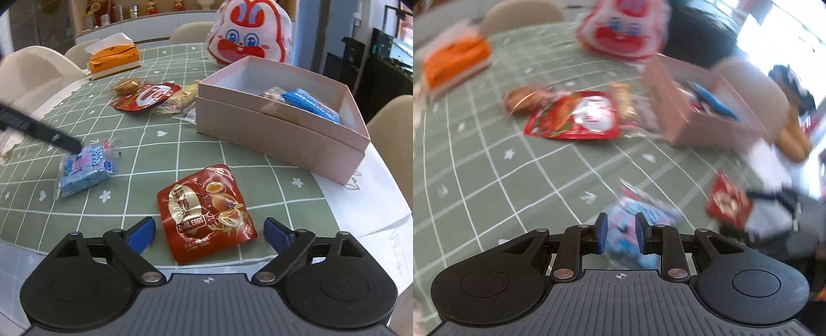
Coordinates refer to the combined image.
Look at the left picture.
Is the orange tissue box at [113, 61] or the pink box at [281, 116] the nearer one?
pink box

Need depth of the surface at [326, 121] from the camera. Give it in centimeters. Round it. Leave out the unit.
16

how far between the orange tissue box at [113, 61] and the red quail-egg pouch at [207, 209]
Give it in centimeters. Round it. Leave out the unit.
53

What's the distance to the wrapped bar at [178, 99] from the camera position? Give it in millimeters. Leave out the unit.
278

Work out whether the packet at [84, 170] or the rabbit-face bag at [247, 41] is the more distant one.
rabbit-face bag

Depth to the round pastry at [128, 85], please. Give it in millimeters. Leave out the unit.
340

